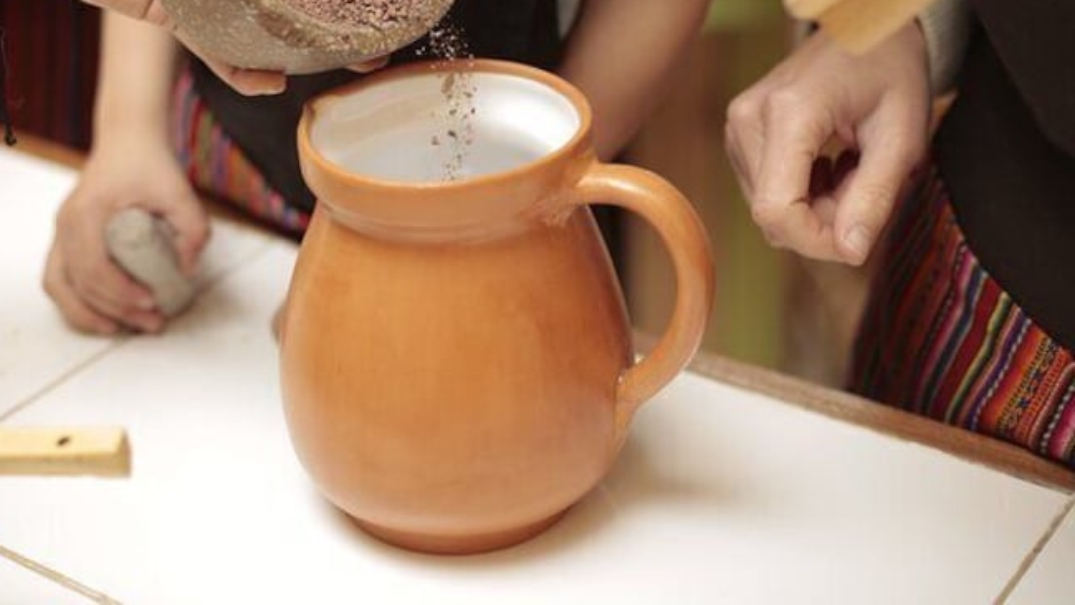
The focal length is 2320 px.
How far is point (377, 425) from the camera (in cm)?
85.5
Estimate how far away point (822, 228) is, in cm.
91.2
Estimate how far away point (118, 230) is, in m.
1.056
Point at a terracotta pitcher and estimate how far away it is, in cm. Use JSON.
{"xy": [470, 303], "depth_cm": 84.5}
